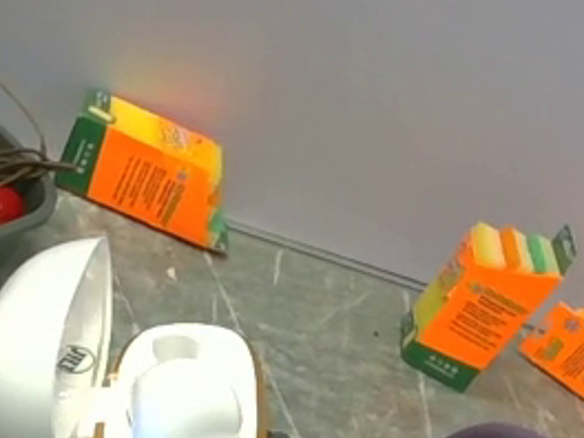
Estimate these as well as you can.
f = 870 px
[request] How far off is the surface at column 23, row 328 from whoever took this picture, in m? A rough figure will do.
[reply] 0.10
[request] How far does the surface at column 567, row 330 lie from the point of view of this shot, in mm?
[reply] 885
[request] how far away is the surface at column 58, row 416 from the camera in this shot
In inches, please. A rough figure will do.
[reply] 4
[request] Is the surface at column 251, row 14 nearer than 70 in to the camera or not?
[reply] Yes
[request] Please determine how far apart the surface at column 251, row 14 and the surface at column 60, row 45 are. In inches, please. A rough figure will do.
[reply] 6
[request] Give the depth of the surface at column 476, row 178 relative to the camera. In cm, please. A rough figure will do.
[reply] 88
